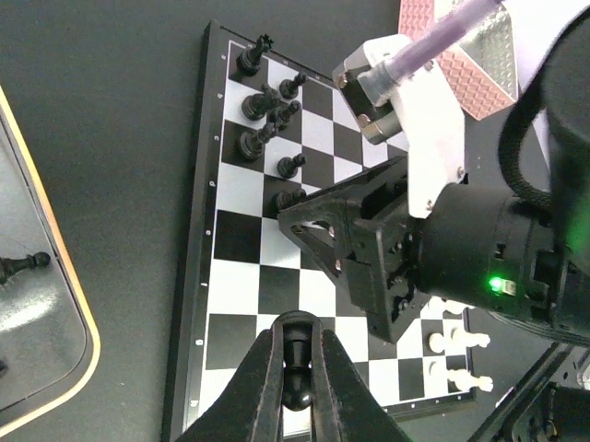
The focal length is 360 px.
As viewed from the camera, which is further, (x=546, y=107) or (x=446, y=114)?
(x=446, y=114)

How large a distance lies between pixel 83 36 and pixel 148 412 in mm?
222

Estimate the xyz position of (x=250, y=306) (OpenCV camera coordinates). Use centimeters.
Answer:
(-2.9, 5.1, 22.3)

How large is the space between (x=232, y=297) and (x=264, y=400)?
0.541 ft

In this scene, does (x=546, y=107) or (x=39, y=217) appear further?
(x=39, y=217)

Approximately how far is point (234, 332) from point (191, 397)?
1.60 inches

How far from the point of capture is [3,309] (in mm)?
166

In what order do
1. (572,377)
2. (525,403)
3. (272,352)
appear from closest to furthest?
1. (272,352)
2. (525,403)
3. (572,377)

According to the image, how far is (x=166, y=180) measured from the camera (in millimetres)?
227

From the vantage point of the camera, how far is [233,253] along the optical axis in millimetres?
225

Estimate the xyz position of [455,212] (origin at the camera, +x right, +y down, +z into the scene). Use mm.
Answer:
(69, -5, 156)

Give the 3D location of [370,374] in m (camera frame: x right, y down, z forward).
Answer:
(0.054, 0.111, 0.265)

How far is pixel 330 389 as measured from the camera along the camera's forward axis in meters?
0.061

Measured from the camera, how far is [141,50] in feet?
0.772

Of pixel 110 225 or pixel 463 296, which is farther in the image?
pixel 110 225

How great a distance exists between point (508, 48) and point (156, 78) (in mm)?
489

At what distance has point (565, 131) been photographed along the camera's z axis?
0.247ft

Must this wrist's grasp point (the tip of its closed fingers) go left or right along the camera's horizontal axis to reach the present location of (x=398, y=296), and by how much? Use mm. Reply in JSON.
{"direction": "right", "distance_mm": 47}

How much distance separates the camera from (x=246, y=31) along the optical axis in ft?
0.946

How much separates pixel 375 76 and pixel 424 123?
28 millimetres

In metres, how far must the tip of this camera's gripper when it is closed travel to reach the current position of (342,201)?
0.090

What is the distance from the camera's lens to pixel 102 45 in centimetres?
22.2

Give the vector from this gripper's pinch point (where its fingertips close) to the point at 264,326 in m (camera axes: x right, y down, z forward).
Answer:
(-0.021, 0.031, 0.130)

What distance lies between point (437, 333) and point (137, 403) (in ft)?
0.789

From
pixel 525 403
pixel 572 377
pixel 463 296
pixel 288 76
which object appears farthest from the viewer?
pixel 572 377

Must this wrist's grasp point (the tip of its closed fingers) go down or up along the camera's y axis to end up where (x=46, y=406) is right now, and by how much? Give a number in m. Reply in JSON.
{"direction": "down", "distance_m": 0.033}

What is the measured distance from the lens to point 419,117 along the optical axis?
148 millimetres
